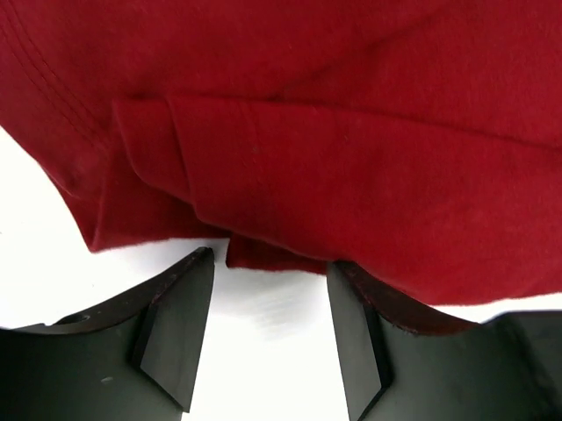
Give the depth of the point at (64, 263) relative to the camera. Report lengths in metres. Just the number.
0.151
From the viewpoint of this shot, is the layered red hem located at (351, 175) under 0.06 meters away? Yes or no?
No
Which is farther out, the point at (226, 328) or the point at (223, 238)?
point at (226, 328)
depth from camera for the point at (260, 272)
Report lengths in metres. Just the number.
0.157
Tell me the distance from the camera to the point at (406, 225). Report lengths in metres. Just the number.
0.132
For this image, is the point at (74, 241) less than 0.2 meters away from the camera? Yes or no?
Yes
